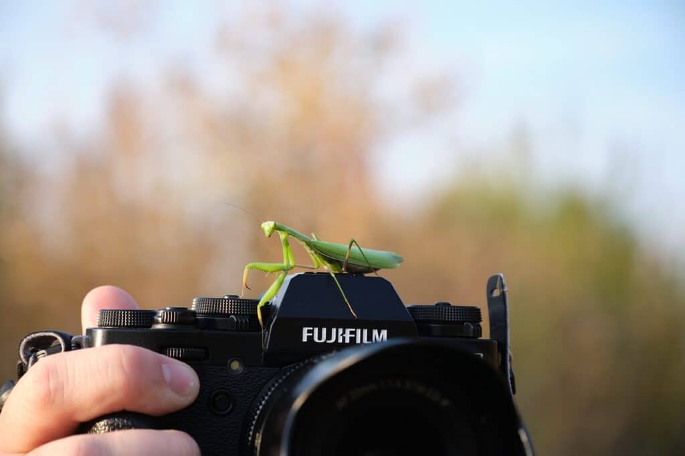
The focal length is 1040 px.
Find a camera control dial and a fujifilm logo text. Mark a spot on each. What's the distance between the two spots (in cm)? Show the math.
Camera control dial: pixel (125, 318), depth ≈ 31.6 cm
Fujifilm logo text: pixel (342, 335), depth ≈ 31.9 cm
Gap across the image ≈ 6.6 cm
Depth gap = 31.9 - 31.6 = 0.3 cm
Distance = sqrt(gap across the image^2 + depth gap^2) = sqrt(6.6^2 + 0.3^2) = 6.6 cm
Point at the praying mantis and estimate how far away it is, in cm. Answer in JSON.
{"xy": [319, 259], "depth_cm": 35.4}
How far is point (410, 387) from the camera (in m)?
0.28
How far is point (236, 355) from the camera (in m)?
0.32
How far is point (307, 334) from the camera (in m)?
0.32
